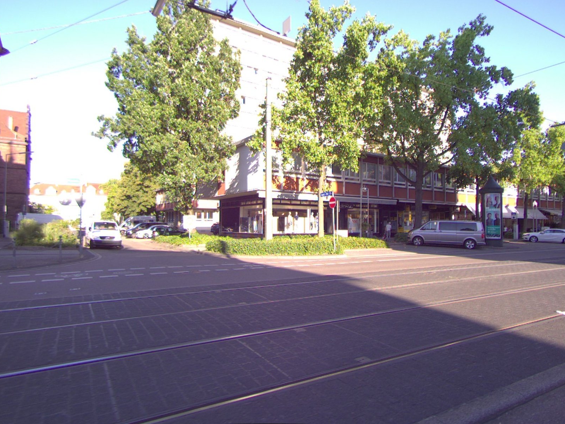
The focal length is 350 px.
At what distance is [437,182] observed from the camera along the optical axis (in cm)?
4076

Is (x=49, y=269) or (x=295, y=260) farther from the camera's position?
(x=295, y=260)

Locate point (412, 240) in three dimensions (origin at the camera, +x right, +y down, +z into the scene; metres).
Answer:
(9.90, 2.06, 26.82)

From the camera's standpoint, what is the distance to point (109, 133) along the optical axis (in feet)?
93.9

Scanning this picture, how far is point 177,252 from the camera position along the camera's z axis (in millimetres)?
23945

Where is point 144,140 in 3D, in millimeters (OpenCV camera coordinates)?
(-10394, -5165, 25816)

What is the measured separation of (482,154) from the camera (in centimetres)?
3277

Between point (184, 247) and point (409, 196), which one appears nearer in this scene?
point (184, 247)

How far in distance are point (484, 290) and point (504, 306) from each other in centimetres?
159

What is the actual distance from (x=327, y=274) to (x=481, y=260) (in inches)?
355

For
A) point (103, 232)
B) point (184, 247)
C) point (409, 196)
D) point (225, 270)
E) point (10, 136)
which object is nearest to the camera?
point (225, 270)

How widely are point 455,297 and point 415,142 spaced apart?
21200 millimetres

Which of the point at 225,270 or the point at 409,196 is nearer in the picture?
the point at 225,270

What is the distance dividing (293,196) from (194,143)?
9.00 metres

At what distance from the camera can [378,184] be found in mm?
34506

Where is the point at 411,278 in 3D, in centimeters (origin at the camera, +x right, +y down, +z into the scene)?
(382, 189, 1043)

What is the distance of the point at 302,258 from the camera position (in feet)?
58.4

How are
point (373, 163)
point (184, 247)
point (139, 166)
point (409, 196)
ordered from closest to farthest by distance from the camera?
point (184, 247), point (139, 166), point (373, 163), point (409, 196)

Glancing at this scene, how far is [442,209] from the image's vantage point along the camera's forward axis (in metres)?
45.2

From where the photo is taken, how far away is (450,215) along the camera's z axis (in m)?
44.9

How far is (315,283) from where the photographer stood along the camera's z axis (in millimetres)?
9656

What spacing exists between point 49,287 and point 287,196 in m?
20.4

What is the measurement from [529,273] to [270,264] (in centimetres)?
945
